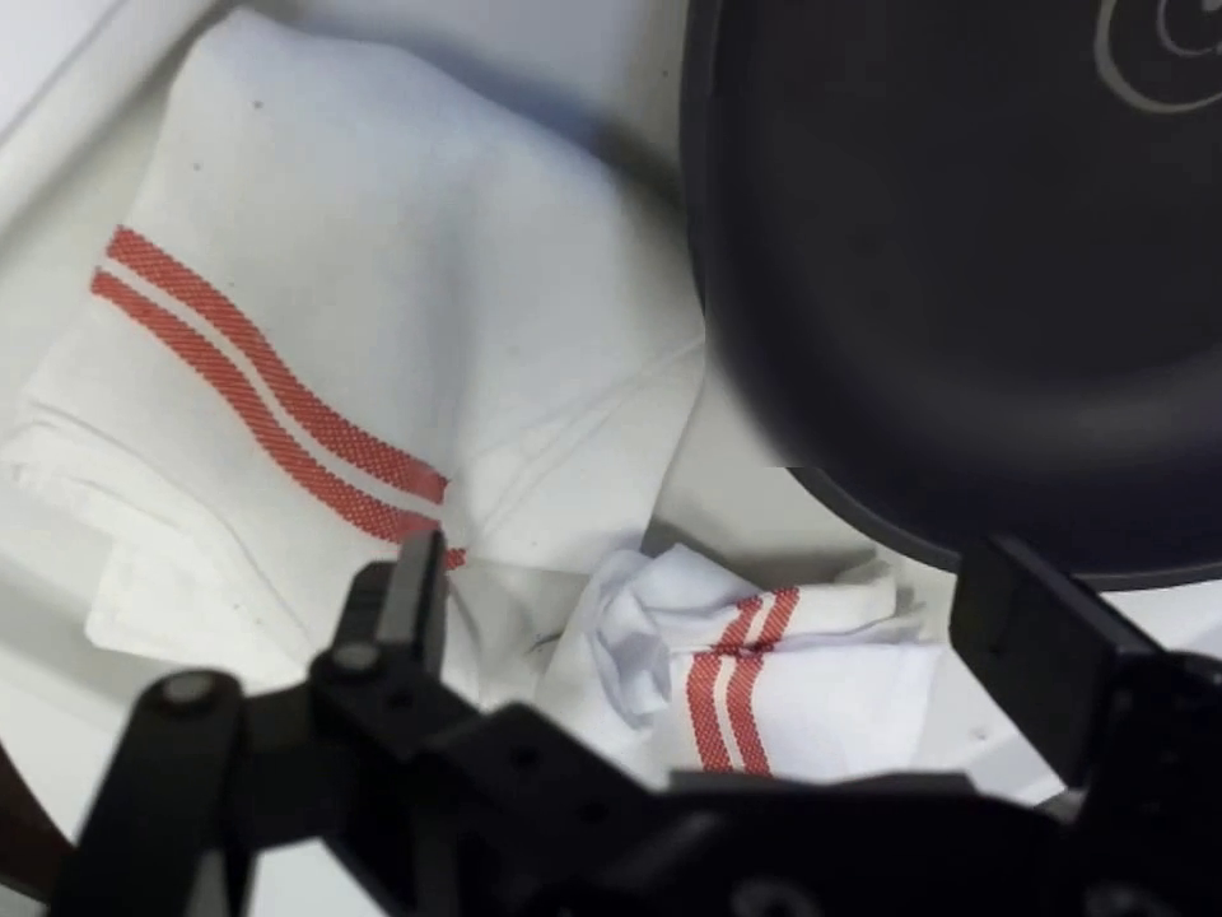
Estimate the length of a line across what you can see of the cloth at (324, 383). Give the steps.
Physical span ≈ 18.9 cm
Opposite edges: (94, 273), (639, 535)
Apparent span = √((639 − 94)² + (535 − 273)²) = 605 px
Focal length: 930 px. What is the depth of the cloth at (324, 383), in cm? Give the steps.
Distance from the camera = focal length × physical span ÷ apparent span = 930 × 18.9 ÷ 605 = 29.1 cm
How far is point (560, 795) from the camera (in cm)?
8.5
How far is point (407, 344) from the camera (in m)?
0.276
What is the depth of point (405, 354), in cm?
27.7
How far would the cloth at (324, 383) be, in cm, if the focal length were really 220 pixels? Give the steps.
Distance from the camera = focal length × physical span ÷ apparent span = 220 × 18.9 ÷ 605 = 6.9 cm
